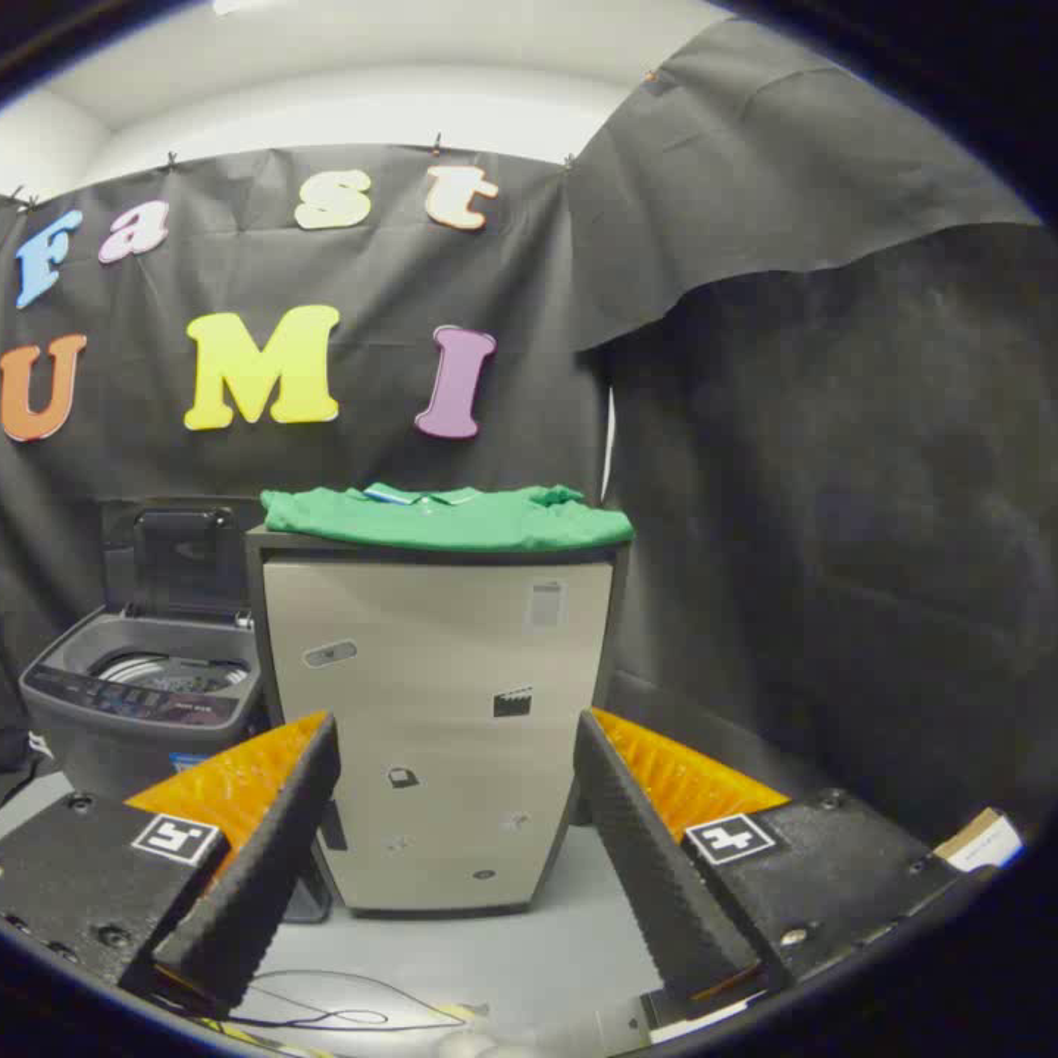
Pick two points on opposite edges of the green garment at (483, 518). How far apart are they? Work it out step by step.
True size ≈ 35.8 cm
Edges: (266, 515), (627, 521)
Size in the image = √((627 − 266)² + (521 − 515)²) = 361 px
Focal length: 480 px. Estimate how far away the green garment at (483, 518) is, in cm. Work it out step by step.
Depth = focal length × true size ÷ size in the image = 480 × 35.8 ÷ 361 = 47.6 cm
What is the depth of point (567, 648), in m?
0.473
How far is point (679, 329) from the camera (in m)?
0.714
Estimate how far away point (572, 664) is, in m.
0.478
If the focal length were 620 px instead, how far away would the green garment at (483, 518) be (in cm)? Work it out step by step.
Depth = focal length × true size ÷ size in the image = 620 × 35.8 ÷ 361 = 61.5 cm
